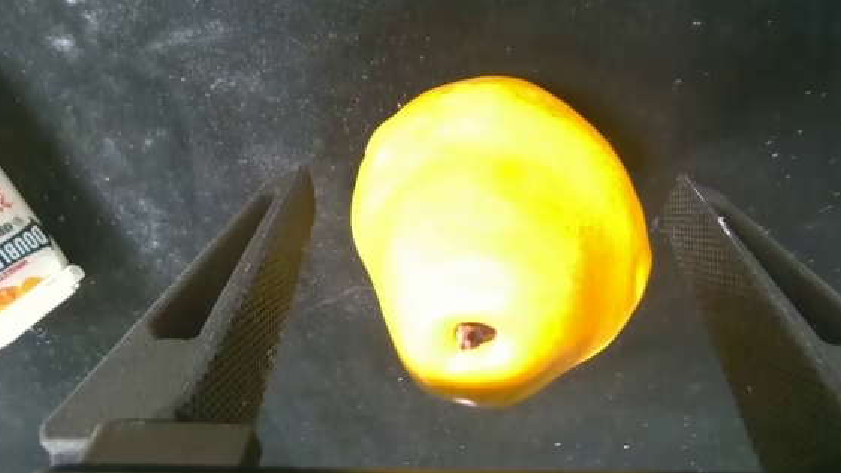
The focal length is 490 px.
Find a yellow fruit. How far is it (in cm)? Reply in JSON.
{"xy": [497, 220], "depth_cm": 8.9}
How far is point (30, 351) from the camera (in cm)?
16.0
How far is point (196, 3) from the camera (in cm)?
11.4
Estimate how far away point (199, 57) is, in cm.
12.0
